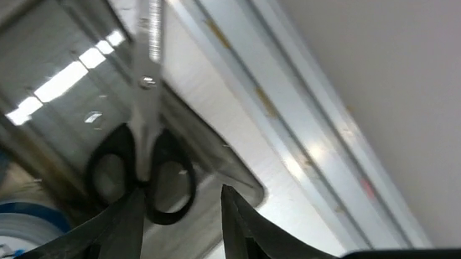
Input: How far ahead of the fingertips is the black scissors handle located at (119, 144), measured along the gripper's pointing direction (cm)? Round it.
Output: 4 cm.
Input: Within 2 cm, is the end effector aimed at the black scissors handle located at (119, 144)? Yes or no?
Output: No.
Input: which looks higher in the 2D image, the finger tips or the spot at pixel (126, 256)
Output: The finger tips.
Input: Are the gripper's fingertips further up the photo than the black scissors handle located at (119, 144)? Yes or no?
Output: No.
